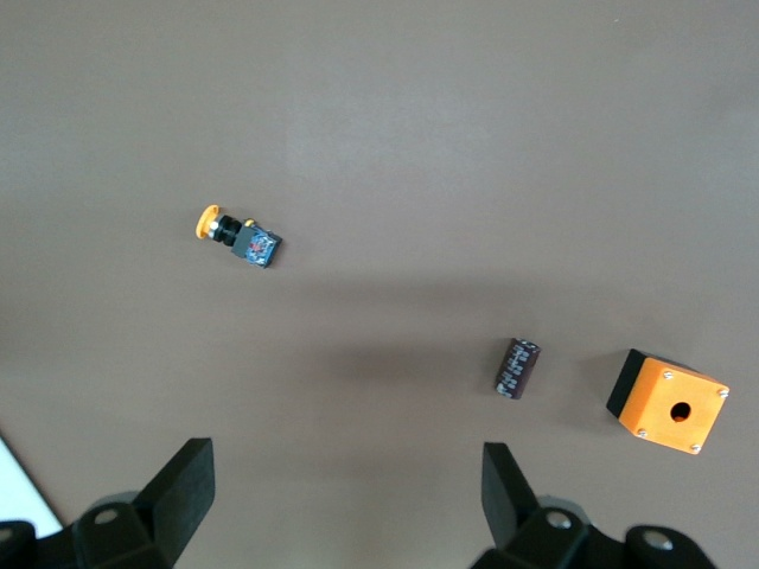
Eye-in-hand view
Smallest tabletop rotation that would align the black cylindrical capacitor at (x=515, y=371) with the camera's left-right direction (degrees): 72°
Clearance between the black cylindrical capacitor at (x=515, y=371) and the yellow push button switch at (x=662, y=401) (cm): 10.0 centimeters
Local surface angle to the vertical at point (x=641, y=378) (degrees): 1°
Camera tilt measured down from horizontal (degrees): 80°
